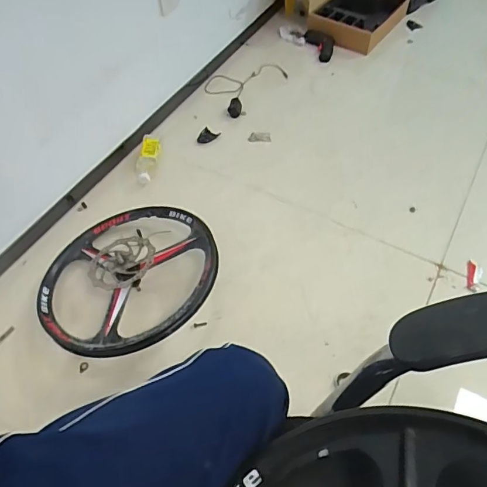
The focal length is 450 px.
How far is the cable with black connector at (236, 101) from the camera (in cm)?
155.6
